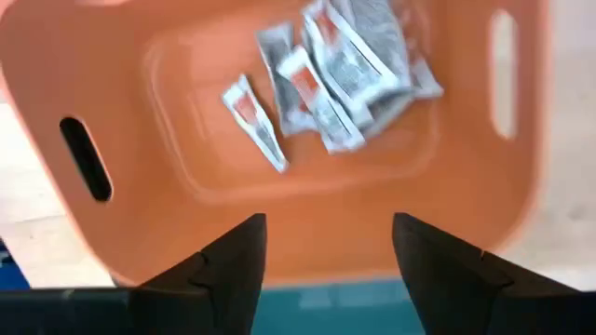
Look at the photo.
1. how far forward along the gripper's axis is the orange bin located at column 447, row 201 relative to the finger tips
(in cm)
About 5.0 centimeters
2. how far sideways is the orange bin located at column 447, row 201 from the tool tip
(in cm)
Right: 6.9 centimeters
